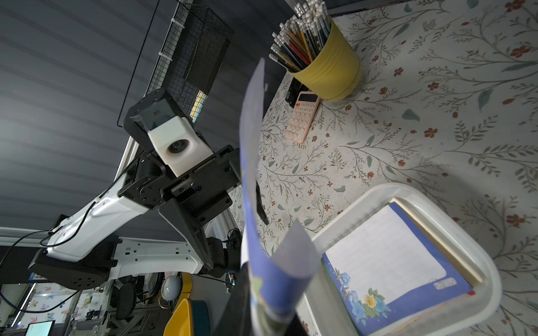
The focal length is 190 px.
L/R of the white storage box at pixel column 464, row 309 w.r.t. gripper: right
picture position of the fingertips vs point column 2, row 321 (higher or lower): higher
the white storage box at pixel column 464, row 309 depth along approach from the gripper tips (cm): 7
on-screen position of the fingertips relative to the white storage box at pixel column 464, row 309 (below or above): above
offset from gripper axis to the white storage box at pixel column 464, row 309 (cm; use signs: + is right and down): [25, 17]
